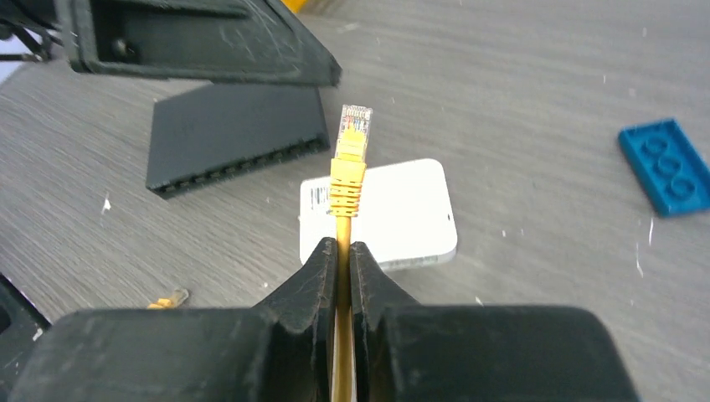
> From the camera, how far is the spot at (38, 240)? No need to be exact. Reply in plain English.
The spot at (38, 240) lies at roughly 336 mm from the camera.
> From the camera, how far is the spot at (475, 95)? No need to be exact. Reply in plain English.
The spot at (475, 95) lies at roughly 297 mm from the camera.
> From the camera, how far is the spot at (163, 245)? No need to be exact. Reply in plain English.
The spot at (163, 245) lies at roughly 301 mm from the camera.
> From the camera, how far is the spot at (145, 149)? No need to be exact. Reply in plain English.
The spot at (145, 149) lies at roughly 358 mm from the camera.
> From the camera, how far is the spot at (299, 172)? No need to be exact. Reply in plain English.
The spot at (299, 172) lies at roughly 303 mm from the camera.
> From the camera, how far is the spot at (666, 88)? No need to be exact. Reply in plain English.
The spot at (666, 88) lies at roughly 263 mm from the camera.
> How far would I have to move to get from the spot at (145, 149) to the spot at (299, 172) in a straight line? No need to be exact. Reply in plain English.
The 3D distance between the spot at (145, 149) and the spot at (299, 172) comes to 173 mm.
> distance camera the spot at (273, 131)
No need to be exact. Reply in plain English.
The z-distance from the camera to the spot at (273, 131) is 297 mm.
